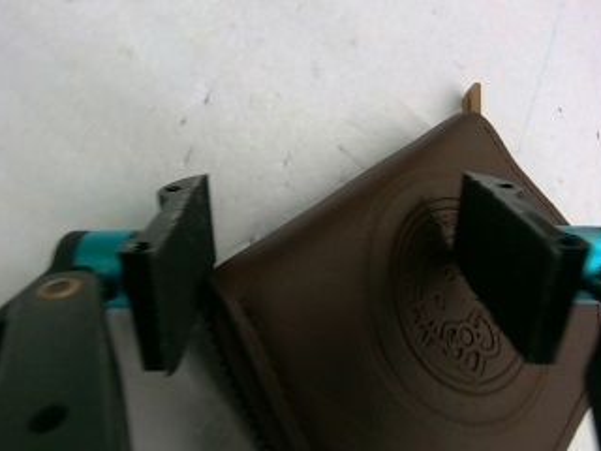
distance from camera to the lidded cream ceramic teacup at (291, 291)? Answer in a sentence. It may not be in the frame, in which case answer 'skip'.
skip
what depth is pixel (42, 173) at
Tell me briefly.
Approximately 9.1 cm.
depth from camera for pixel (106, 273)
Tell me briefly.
7.0 cm, roughly.
